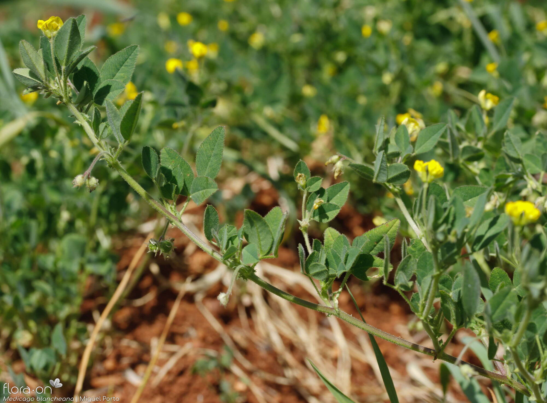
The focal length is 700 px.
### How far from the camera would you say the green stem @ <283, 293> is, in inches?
Maybe 8 inches.

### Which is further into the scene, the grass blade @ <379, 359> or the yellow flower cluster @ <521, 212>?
Probably the grass blade.

